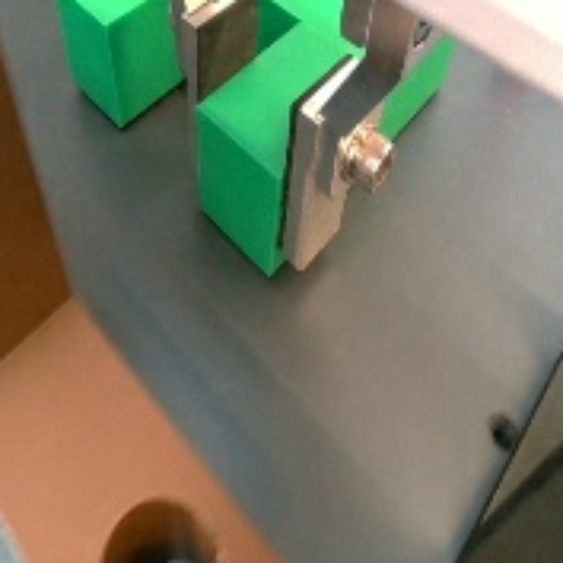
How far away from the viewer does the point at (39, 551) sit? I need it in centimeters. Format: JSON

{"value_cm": 7.8}

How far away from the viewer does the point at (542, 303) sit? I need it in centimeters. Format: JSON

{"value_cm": 15.3}

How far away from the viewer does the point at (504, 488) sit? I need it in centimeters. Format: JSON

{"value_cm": 11.7}

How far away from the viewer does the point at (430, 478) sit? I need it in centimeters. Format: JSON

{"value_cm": 12.4}

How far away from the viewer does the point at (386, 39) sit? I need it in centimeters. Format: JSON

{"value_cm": 11.8}

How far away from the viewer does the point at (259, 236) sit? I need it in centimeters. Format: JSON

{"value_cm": 14.9}

